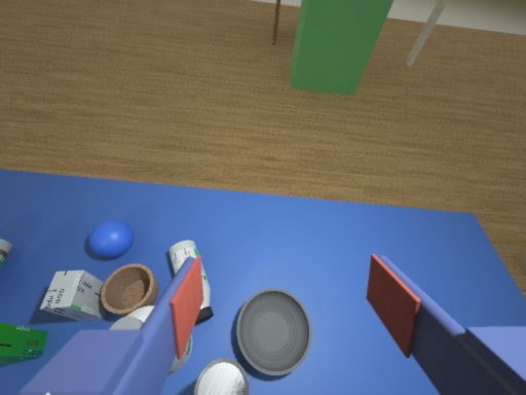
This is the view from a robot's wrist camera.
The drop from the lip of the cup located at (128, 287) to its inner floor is 4.7 cm.
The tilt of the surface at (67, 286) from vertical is 90 deg.
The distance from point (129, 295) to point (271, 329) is 23.9 cm.
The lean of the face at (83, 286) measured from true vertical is 1 deg.
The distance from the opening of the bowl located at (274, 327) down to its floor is 3.7 cm.
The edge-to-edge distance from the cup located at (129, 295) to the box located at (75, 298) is 1.2 cm.
